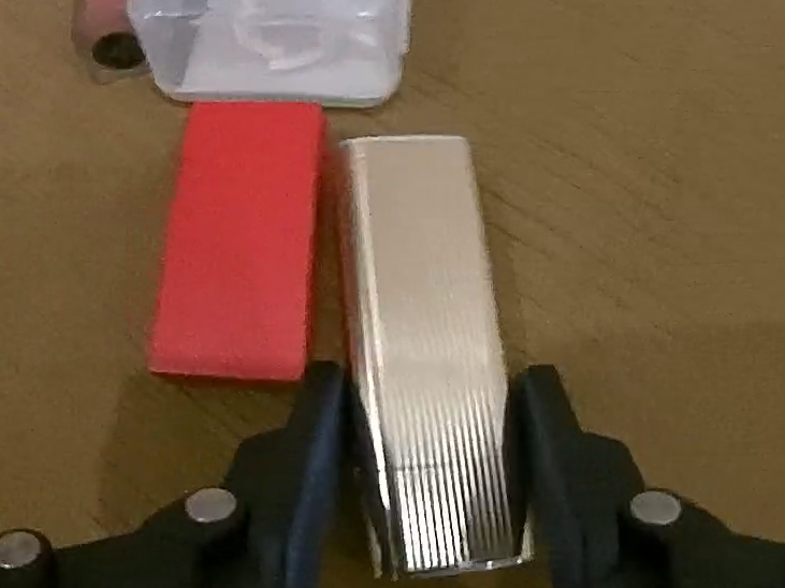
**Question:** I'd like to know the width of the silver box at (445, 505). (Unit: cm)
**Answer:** about 2.8 cm

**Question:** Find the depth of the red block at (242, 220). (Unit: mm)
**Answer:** about 134 mm

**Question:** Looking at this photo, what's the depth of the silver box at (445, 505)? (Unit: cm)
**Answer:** about 11.0 cm

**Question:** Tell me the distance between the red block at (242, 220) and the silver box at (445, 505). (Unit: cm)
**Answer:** about 7.0 cm

